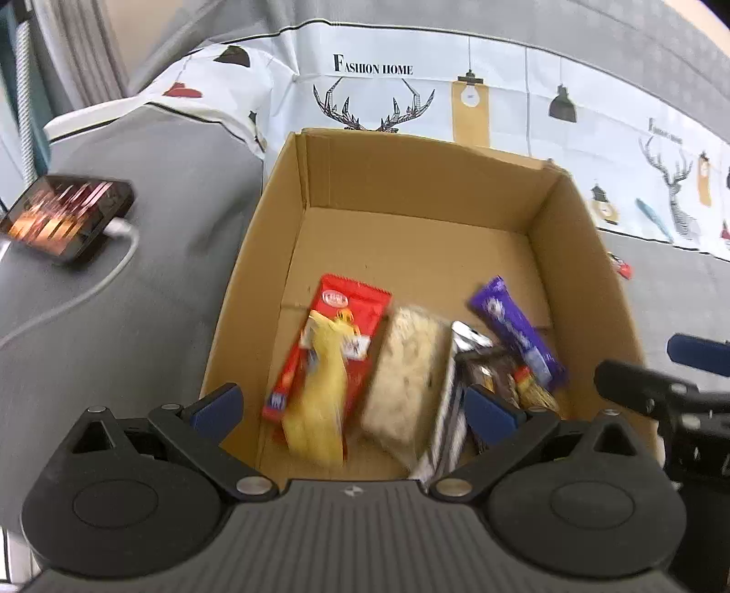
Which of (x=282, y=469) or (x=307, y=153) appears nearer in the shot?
(x=282, y=469)

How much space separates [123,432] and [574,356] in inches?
12.60

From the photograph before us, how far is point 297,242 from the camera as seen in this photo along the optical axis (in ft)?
1.120

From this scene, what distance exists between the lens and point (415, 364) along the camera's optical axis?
253 mm

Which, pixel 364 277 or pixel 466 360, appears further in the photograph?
pixel 364 277

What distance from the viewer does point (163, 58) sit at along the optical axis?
38.6cm

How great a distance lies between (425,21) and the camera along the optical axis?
376 millimetres

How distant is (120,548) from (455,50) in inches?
23.45

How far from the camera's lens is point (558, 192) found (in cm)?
29.3

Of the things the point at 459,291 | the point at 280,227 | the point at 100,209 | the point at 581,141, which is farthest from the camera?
the point at 581,141

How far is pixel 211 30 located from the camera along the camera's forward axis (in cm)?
39.1

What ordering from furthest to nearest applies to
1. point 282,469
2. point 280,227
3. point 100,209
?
point 280,227
point 282,469
point 100,209

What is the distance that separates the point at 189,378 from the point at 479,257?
30.0 centimetres

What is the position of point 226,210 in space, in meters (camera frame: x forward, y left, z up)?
(0.286, 0.118, 0.086)

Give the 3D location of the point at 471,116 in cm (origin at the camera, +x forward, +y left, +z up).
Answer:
(44.4, -17.9, 29.1)

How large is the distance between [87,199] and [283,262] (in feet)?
0.591

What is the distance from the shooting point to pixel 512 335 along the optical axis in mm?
277

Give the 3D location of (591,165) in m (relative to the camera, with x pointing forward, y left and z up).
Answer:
(0.439, -0.401, 0.237)

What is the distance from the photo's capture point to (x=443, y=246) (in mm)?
351

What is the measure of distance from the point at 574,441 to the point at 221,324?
175 mm

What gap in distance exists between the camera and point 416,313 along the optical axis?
28.3 centimetres

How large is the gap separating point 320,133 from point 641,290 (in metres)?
0.468
